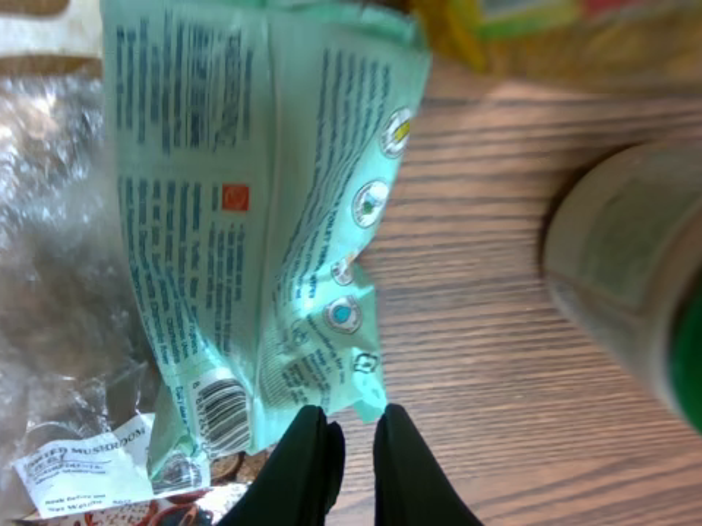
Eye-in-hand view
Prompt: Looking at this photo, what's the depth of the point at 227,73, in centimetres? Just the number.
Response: 8.8

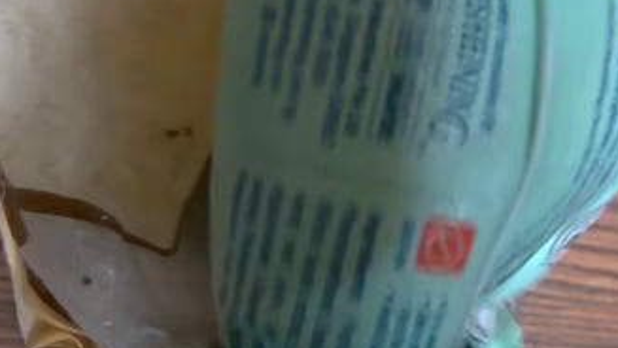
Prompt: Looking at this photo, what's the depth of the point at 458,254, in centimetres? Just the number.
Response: 6.9

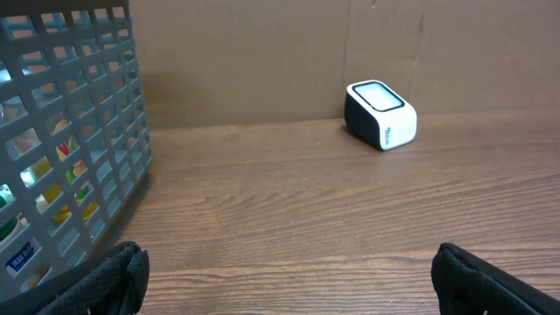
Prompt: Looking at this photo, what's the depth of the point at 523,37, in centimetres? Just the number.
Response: 56.0

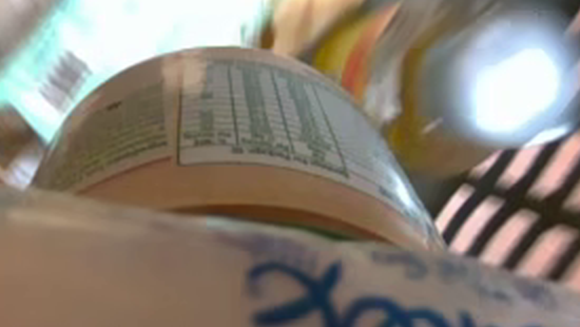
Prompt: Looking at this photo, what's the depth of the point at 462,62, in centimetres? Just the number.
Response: 15.8

